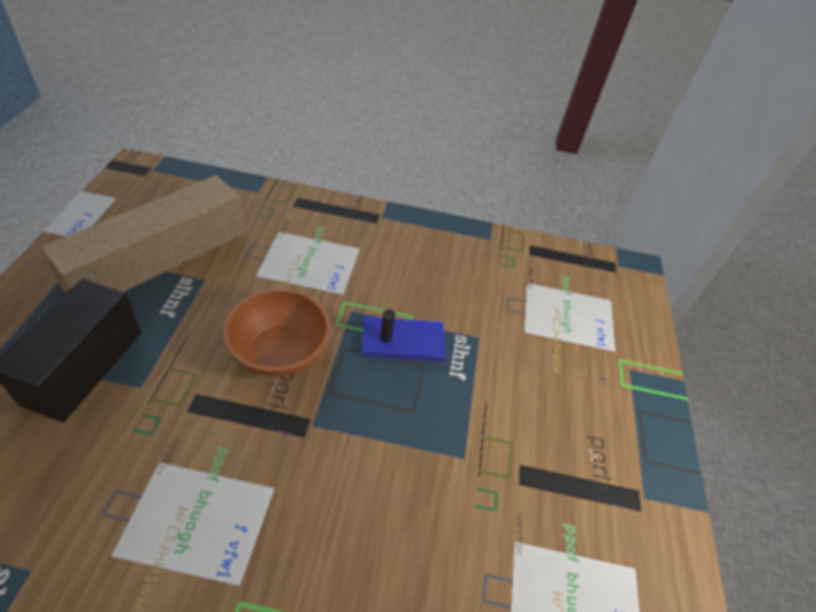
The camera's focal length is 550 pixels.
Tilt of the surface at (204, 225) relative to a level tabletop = 90 degrees
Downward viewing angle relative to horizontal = 48 degrees
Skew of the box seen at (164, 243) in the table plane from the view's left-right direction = 45 degrees
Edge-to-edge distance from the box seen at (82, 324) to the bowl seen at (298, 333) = 8 cm
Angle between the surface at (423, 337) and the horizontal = 0 degrees
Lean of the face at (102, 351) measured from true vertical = 0 degrees
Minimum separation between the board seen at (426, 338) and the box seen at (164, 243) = 19 cm
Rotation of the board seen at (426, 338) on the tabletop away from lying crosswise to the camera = 0 degrees
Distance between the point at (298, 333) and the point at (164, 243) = 17 cm
